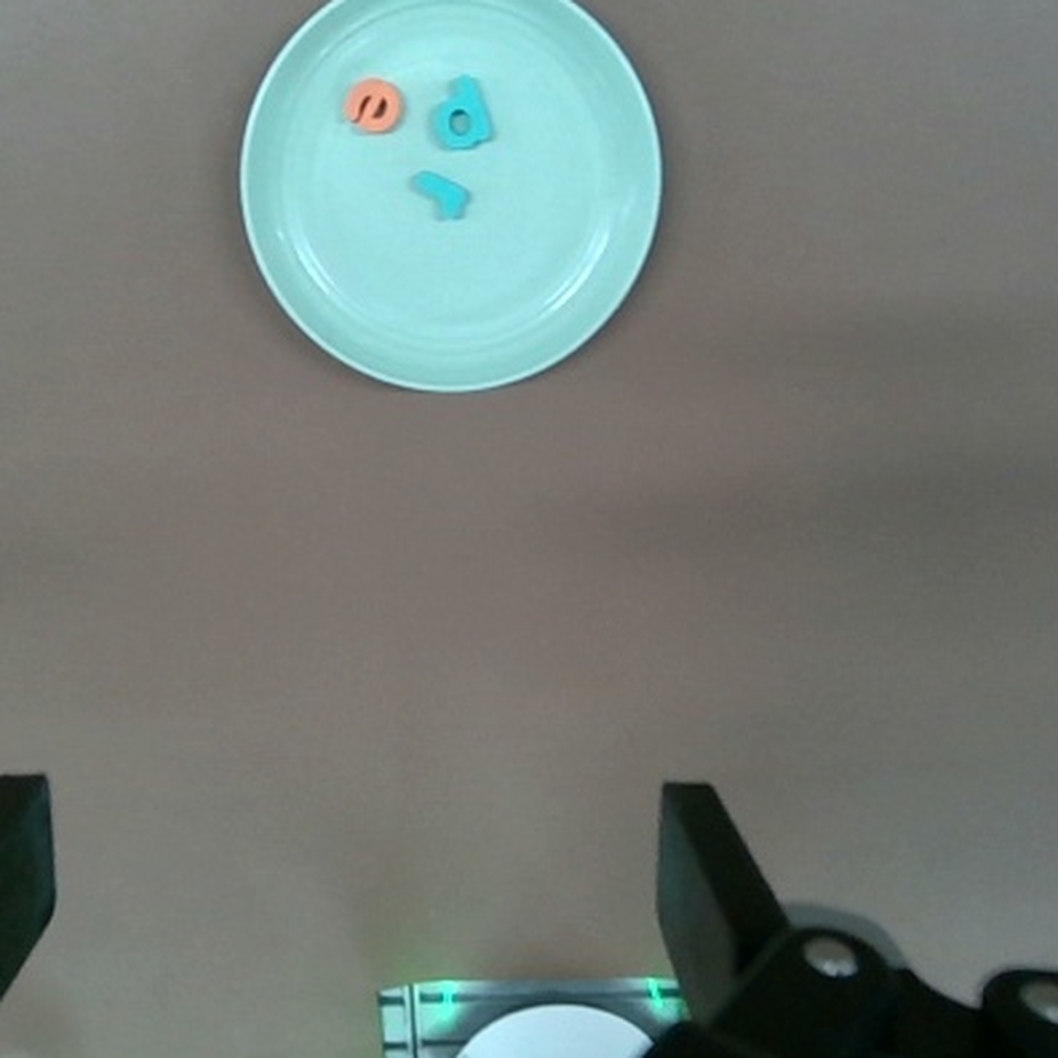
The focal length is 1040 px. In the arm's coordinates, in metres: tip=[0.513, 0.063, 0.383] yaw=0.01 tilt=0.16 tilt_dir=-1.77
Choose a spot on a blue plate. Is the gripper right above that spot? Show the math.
Blue plate: pixel (423, 292)
Spot straight below the gripper: (430, 345)
Gap right in the picture: about -0.003 m
Gap up in the picture: about 0.026 m
Picture right, in the arm's axes = (cos(yaw), sin(yaw)) = (cos(0.01), sin(0.01)) = (1.000, 0.010)
Picture up, in the arm's axes = (-sin(yaw), cos(yaw)) = (-0.010, 1.000)
Move = gap right * picture right + gap up * picture up = -0.003 * (1.000, 0.010) + 0.026 * (-0.010, 1.000) = (-0.003, 0.026) m
Goal = tip + move = (0.513, 0.063) + (-0.003, 0.026) = (0.510, 0.089) m
Length of the move = sqrt((-0.003)^2 + 0.026^2) = 0.026 m
Lined up (within 0.02 m)? 0.026 >= 0.02, so no
